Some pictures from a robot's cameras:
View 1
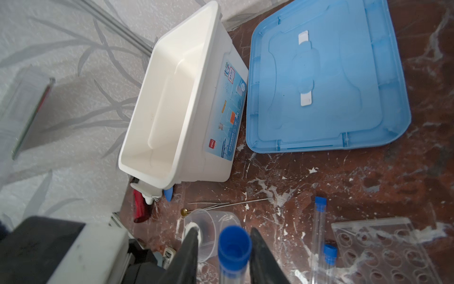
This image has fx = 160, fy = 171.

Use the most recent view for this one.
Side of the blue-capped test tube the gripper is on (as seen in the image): left
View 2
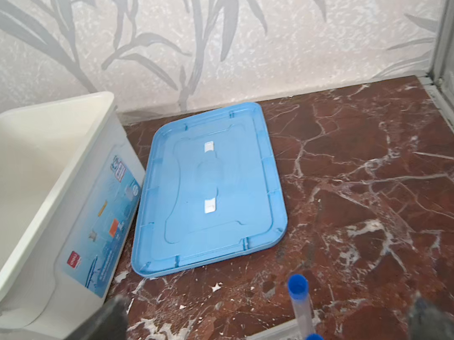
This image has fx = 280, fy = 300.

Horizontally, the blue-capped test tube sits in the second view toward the right.
